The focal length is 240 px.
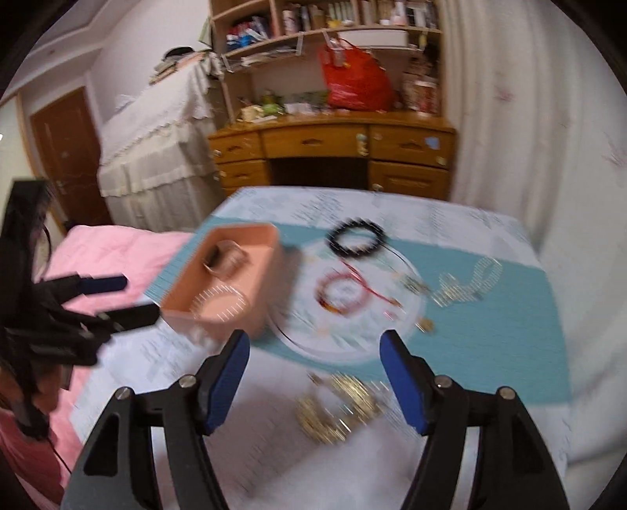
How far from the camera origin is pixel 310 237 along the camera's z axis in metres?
0.389

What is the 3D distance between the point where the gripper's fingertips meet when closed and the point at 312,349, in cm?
13.3

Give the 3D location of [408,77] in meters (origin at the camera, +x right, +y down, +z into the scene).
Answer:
(0.481, -0.989, 0.866)

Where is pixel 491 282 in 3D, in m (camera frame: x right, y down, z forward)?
(0.250, 0.017, 0.275)

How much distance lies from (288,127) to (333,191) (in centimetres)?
63.0

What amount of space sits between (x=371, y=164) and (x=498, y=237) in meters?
0.701

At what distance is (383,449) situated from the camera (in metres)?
0.166

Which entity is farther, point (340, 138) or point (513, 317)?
point (340, 138)

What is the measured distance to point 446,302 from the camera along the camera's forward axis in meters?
0.267

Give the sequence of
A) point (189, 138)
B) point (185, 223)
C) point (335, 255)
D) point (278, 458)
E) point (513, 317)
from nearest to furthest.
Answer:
point (278, 458) → point (513, 317) → point (335, 255) → point (189, 138) → point (185, 223)

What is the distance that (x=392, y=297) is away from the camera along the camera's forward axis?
0.286 metres

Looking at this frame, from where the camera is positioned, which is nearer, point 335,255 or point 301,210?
point 335,255

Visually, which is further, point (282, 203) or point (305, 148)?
point (305, 148)

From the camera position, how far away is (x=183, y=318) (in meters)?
0.250

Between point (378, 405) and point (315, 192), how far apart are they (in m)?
0.428

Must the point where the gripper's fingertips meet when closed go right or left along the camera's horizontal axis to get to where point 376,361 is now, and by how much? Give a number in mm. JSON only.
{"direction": "right", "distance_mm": 62}

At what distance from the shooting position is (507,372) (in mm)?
185

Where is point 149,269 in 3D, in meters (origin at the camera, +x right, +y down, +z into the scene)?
(-0.505, -0.003, 0.605)

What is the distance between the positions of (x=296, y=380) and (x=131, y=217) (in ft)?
6.945

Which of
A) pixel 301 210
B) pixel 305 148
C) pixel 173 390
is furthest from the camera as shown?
pixel 305 148

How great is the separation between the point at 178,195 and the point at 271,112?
0.738 m

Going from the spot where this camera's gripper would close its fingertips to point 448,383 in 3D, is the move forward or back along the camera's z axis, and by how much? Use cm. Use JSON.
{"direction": "back", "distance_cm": 5.8}

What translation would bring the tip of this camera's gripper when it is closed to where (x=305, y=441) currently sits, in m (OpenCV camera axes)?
(-0.010, 0.122, 0.052)

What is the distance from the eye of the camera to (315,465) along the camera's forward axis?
6.45 inches

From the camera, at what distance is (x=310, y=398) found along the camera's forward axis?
0.693 ft

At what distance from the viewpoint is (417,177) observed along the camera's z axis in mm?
881

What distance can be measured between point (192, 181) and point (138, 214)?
78.6 centimetres
